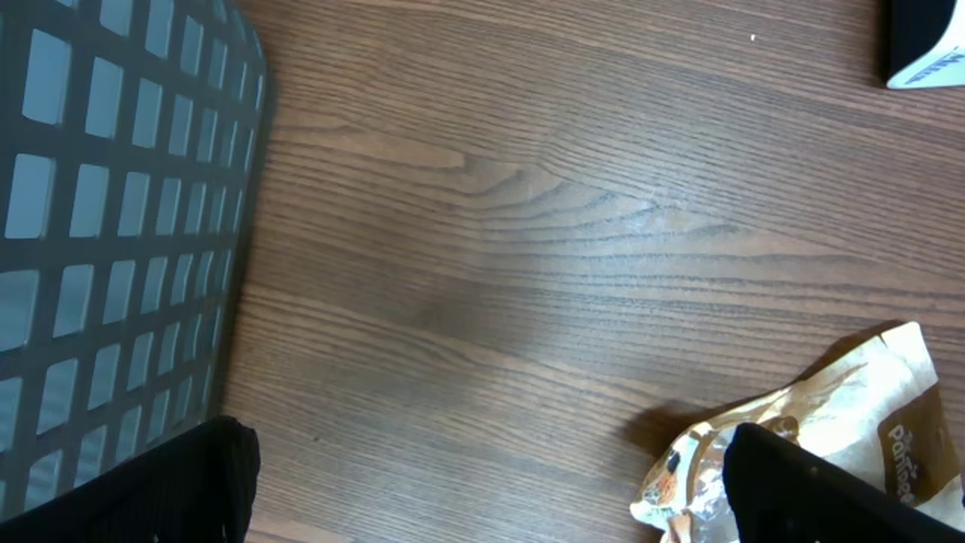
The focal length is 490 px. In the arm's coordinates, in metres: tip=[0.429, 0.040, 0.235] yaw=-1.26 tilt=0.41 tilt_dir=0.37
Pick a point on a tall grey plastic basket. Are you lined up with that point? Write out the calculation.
Tall grey plastic basket: pixel (136, 85)
Going straight down, the gripper lands at: (492, 305)
Offset right in the picture ≈ -0.139 m
Offset up in the picture ≈ 0.101 m
Picture right, in the arm's axes = (cos(yaw), sin(yaw)) = (cos(-1.26), sin(-1.26)) = (0.306, -0.952)
Picture up, in the arm's axes = (-sin(yaw), cos(yaw)) = (0.952, 0.306)
Move = offset right · picture right + offset up · picture up = -0.139 · (0.306, -0.952) + 0.101 · (0.952, 0.306) = (0.054, 0.163) m
New position = tip + move = (0.429, 0.040) + (0.054, 0.163) = (0.483, 0.203) m
Distance to move = √(0.054² + 0.163²) = 0.172 m
Lined up (within 0.02 m)? 0.172 ≥ 0.02, so no
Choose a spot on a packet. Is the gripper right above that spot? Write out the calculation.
Packet: pixel (860, 414)
Going straight down, the gripper lands at: (492, 305)
Offset right in the picture ≈ 0.245 m
Offset up in the picture ≈ -0.070 m
Picture right, in the arm's axes = (cos(yaw), sin(yaw)) = (cos(-1.26), sin(-1.26)) = (0.306, -0.952)
Picture up, in the arm's axes = (-sin(yaw), cos(yaw)) = (0.952, 0.306)
Move = offset right · picture right + offset up · picture up = 0.245 · (0.306, -0.952) + (-0.070) · (0.952, 0.306) = (0.008, -0.255) m
New position = tip + move = (0.429, 0.040) + (0.008, -0.255) = (0.437, -0.215) m
Distance to move = √(0.008² + (-0.255)²) = 0.255 m
Lined up (within 0.02 m)? 0.255 ≥ 0.02, so no
